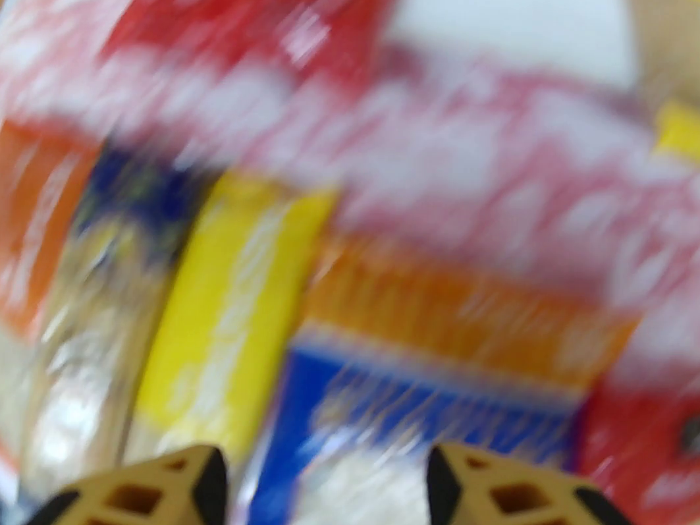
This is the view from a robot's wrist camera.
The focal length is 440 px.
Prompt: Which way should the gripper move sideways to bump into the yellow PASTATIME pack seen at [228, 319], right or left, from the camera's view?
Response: Left

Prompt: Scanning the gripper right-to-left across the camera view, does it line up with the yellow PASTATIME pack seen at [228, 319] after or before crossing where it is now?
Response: After

